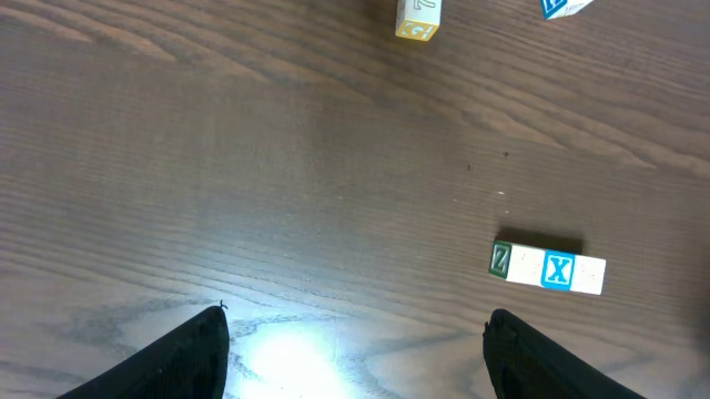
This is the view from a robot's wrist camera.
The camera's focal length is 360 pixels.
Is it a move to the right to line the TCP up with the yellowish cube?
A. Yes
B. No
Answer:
A. Yes
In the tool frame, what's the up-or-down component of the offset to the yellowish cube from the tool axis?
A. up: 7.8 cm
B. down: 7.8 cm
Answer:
A. up: 7.8 cm
